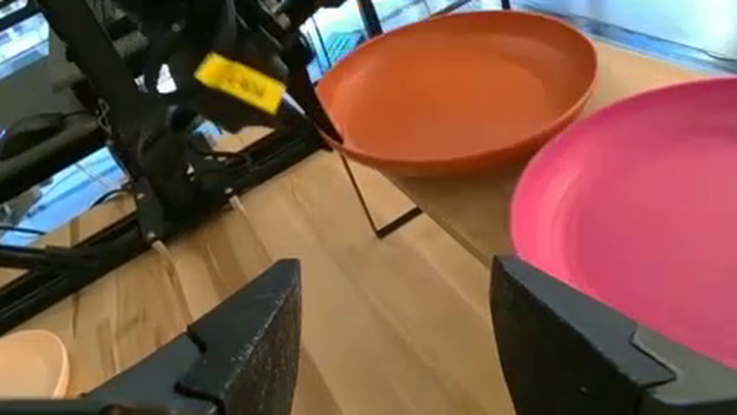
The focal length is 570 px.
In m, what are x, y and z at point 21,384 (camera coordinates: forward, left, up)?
(0.589, 0.369, -0.188)

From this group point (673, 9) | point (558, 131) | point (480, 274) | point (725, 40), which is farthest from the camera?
point (673, 9)

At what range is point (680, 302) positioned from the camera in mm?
253

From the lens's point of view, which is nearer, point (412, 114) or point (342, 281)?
point (412, 114)

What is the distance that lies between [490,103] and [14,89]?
4.095 feet

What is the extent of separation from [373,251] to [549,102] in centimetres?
24.9

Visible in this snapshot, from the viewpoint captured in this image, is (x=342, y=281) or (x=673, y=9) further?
(x=673, y=9)

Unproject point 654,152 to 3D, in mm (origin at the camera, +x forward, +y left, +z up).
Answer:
(323, -160, 31)

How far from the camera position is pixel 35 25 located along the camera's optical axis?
292.2 cm

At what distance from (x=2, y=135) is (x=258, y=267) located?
67.6 cm

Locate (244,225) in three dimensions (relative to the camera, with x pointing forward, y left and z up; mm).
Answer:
(677, 150, -21)

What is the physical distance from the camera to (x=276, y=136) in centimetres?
78.1

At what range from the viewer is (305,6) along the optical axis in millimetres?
324

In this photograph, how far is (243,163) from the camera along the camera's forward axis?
755mm

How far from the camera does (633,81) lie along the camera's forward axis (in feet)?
1.251

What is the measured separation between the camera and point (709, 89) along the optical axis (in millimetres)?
323

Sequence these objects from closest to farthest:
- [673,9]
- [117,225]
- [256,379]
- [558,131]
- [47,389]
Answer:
[256,379] < [558,131] < [47,389] < [117,225] < [673,9]

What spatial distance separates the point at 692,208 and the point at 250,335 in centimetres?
27.9

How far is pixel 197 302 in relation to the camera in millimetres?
599

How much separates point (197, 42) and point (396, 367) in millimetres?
297

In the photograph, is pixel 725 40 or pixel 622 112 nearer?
pixel 622 112

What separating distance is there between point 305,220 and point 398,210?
112mm

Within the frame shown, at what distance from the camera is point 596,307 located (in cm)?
8.4
